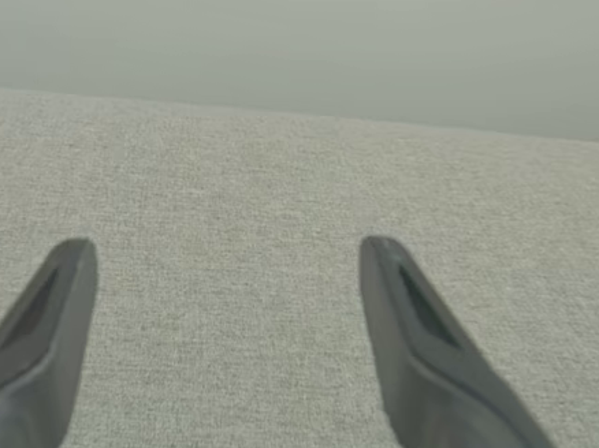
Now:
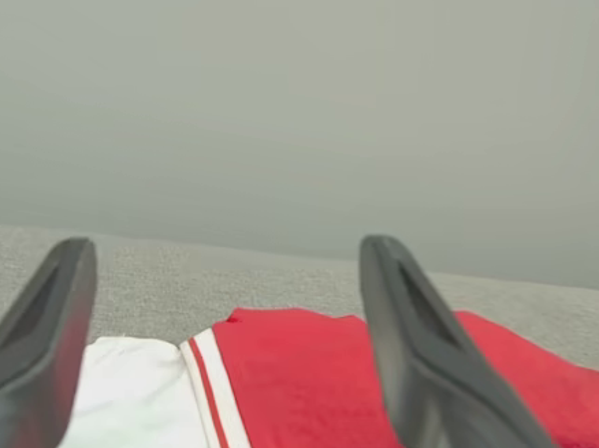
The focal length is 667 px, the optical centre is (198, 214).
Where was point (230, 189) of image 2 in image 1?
[316, 60]
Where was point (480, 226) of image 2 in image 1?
[593, 93]
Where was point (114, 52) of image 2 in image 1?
out of view
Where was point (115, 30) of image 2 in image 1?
out of view
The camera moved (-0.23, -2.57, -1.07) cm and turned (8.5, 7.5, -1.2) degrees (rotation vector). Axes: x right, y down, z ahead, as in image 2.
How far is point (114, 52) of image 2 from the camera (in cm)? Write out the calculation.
Same point in image 1: out of view, so can't triangulate
Depth by eye ≈ 62.3 cm
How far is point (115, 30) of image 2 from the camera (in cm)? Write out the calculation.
Same point in image 1: out of view, so can't triangulate
Depth by eye ≈ 61.3 cm
